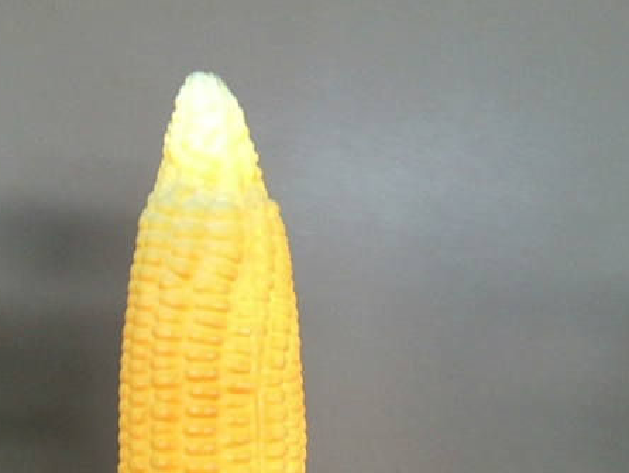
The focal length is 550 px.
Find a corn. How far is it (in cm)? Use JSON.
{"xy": [213, 414], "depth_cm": 11.8}
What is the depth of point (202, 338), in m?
0.117
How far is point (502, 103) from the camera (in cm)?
29.8
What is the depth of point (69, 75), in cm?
28.8
